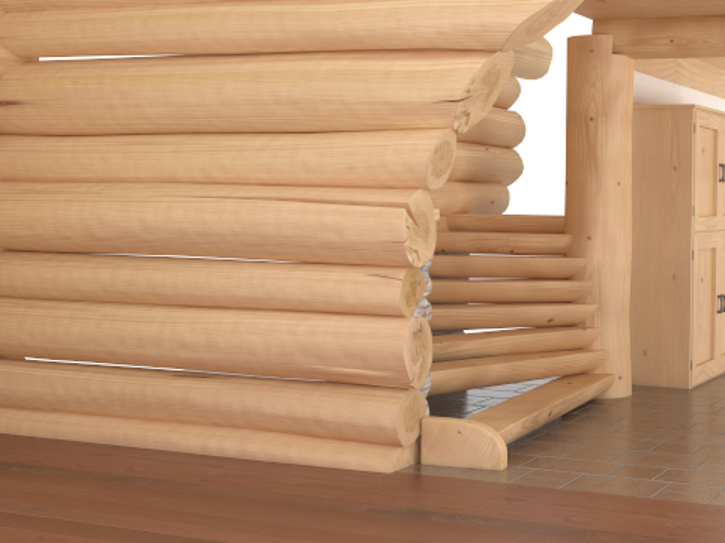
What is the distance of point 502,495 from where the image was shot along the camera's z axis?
7.11 m

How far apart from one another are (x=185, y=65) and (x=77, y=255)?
1.47 metres

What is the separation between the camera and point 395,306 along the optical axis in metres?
7.68

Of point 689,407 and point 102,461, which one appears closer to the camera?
point 102,461

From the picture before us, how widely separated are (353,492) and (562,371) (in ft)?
10.5

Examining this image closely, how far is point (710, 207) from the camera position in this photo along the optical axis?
1163 centimetres

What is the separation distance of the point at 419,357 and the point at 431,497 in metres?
0.97

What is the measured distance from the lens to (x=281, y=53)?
8.24 m

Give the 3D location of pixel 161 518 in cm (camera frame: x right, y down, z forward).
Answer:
(-96, 119, 670)

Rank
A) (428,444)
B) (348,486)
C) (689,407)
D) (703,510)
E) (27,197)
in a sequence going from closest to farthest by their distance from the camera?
(703,510)
(348,486)
(428,444)
(27,197)
(689,407)

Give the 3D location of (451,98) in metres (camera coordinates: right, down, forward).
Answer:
(0.50, -0.99, 7.57)

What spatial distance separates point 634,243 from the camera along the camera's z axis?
11252 millimetres

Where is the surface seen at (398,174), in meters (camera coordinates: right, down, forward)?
(0.21, -0.56, 7.75)

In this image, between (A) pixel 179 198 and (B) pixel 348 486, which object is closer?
(B) pixel 348 486

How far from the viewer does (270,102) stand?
8.12 metres

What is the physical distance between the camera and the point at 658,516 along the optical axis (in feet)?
21.7

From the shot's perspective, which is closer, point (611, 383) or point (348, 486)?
point (348, 486)

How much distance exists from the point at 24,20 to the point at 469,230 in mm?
3975

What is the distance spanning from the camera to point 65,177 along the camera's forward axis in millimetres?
9000

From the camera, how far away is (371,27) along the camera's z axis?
25.3 feet

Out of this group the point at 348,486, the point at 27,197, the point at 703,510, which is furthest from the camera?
the point at 27,197

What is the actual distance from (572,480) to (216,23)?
11.5 feet

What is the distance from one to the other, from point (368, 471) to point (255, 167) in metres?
1.97
